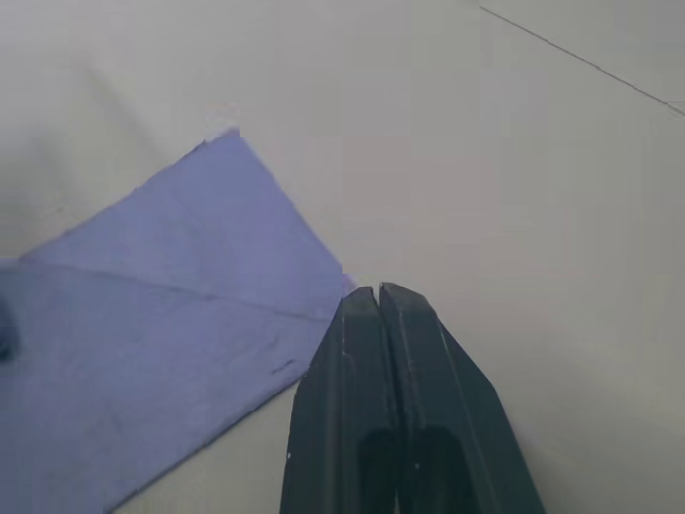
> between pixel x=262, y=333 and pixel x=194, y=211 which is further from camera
pixel x=194, y=211
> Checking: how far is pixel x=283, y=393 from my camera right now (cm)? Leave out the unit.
9.2
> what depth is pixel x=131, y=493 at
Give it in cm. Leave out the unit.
8.3
